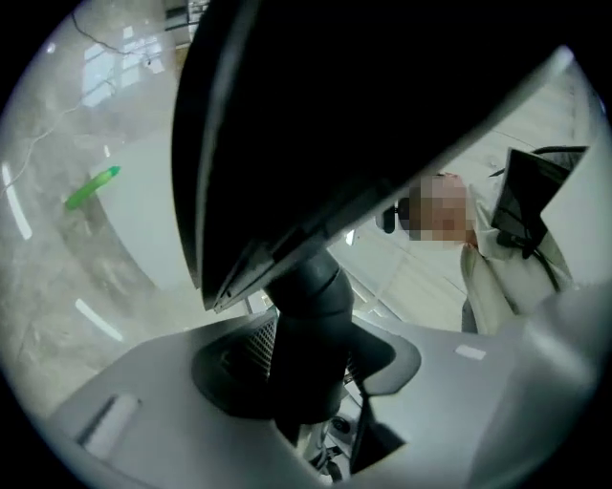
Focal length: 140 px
(1) How far is the spot at x=390, y=247 from where the picture was taken, in metres?
Solution: From the viewpoint of this photo, the spot at x=390, y=247 is 2.55 m away.
(2) Relative to the camera, is the spot at x=374, y=303 nearer than the spot at x=348, y=264?
Solution: yep
(3) Please tell me the depth of the spot at x=425, y=292 as seen from the camera. Measure in metres.
Solution: The range from the camera to the spot at x=425, y=292 is 2.06 m.
(4) Tell me the distance from the viewpoint to the spot at x=419, y=272. Measure in metres.
Solution: In this image, the depth of the spot at x=419, y=272 is roughly 2.11 m.
(5) Need the farther of the spot at x=360, y=281 and the spot at x=394, y=298 from the camera.
Solution: Ranking the spot at x=360, y=281 and the spot at x=394, y=298 by depth, the farther comes out as the spot at x=360, y=281.
(6) Report the point-to-point distance between the spot at x=360, y=281 and the spot at x=374, y=303. Measure in metres.
Solution: The spot at x=374, y=303 lies at a distance from the spot at x=360, y=281 of about 0.68 m.
(7) Between the spot at x=348, y=264 and the spot at x=394, y=298, how far is it, in metres?
Solution: The 3D distance between the spot at x=394, y=298 and the spot at x=348, y=264 comes to 1.52 m.
